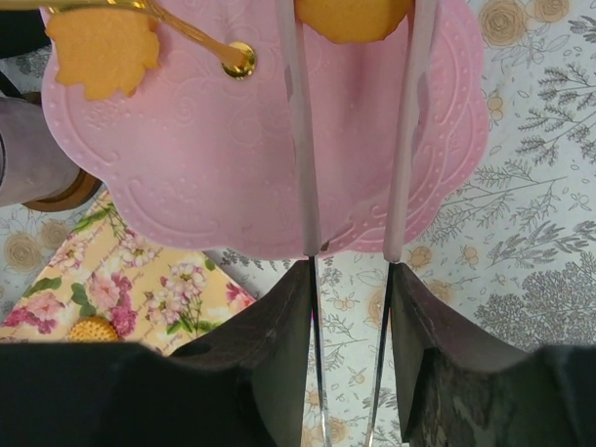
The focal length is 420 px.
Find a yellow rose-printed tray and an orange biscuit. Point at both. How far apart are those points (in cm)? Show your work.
Yellow rose-printed tray: at (123, 280), depth: about 40.6 cm
Orange biscuit: at (106, 41), depth: about 15.7 cm
Offset across the image: about 18.1 cm
Depth offset = 40.6 - 15.7 = 24.9 cm
Total distance = sqrt(offset across the image^2 + depth offset^2) = sqrt(18.1^2 + 24.9^2) = 30.8 cm
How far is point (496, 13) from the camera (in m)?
0.344
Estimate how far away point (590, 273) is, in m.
0.372
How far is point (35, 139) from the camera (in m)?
0.327
